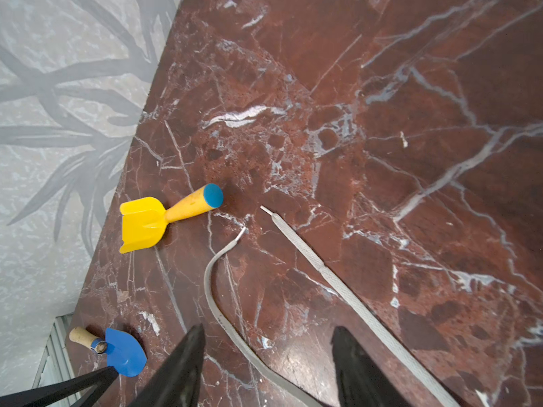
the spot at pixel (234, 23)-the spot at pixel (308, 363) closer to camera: the spot at pixel (308, 363)
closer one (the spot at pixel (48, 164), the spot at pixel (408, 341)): the spot at pixel (408, 341)
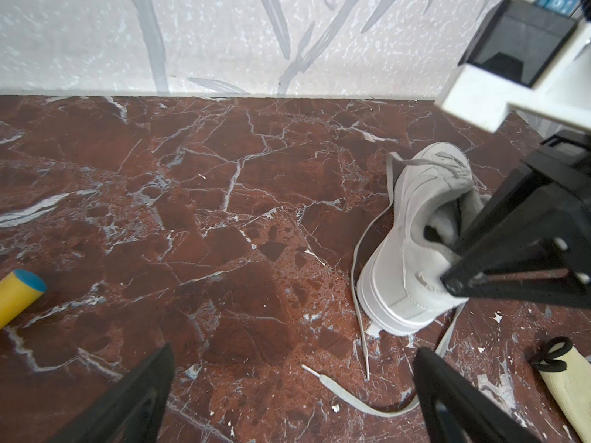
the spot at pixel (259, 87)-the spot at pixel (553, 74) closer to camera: the spot at pixel (553, 74)
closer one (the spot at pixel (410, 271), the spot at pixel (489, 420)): the spot at pixel (489, 420)
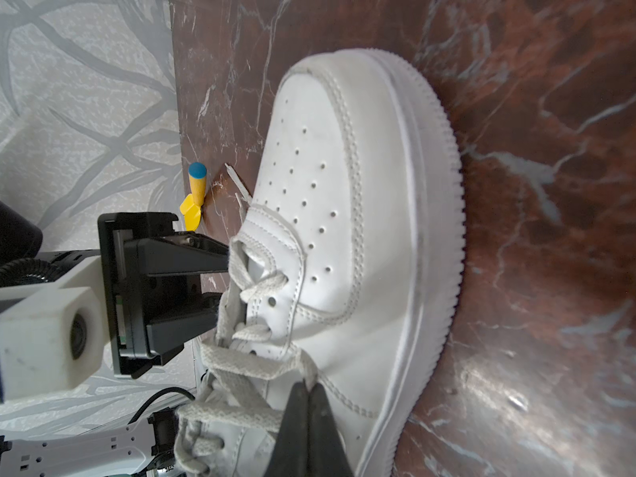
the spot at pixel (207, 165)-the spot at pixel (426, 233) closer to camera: the spot at pixel (426, 233)
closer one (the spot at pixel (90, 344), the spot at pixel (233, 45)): the spot at pixel (90, 344)
